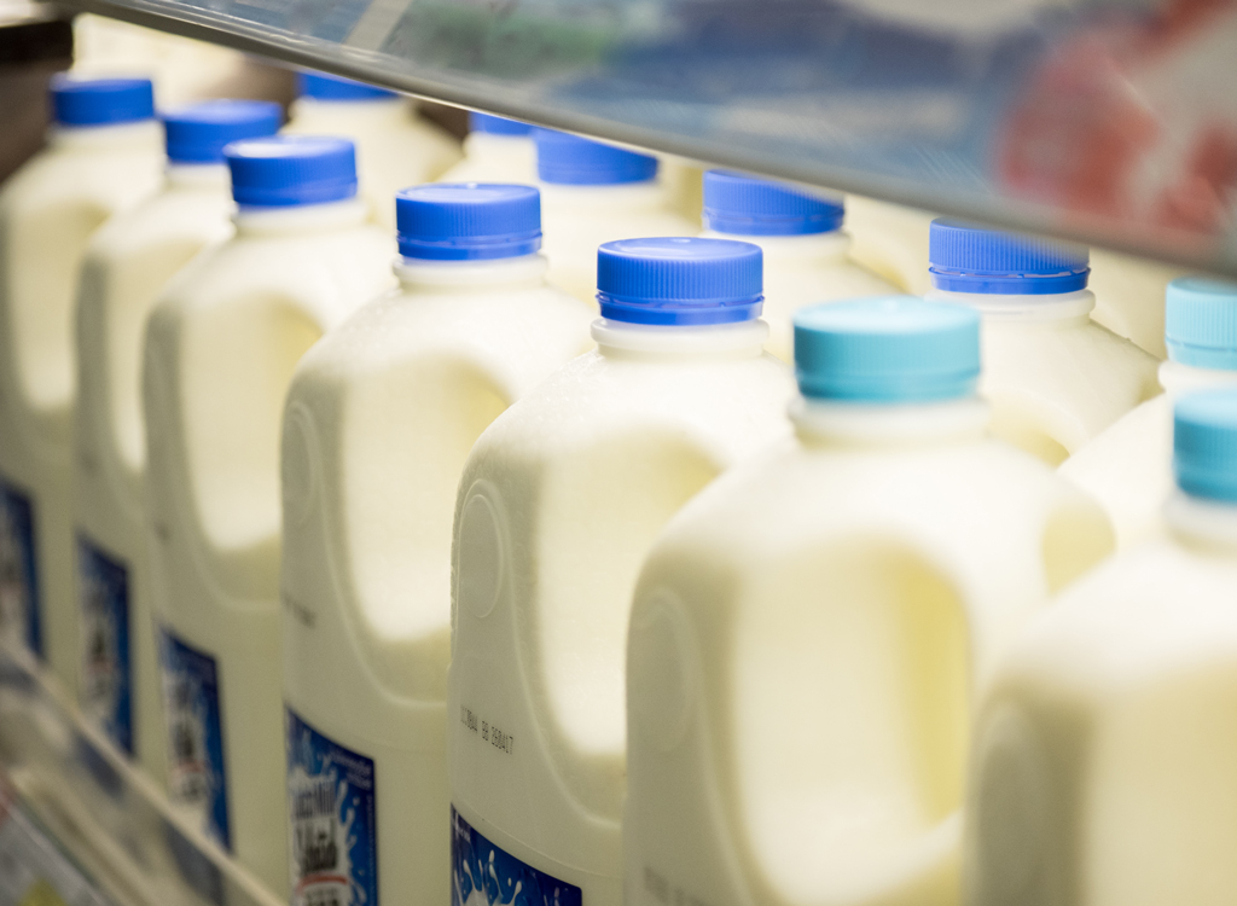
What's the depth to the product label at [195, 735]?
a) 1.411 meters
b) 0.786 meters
b
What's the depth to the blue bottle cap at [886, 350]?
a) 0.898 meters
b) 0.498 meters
b
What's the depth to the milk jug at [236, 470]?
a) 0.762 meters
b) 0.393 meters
a
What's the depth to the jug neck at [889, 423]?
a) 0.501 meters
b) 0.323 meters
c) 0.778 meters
a
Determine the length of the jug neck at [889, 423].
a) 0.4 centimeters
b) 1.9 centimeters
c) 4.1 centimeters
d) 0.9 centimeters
c
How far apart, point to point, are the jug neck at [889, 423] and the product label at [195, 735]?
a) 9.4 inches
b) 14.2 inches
b
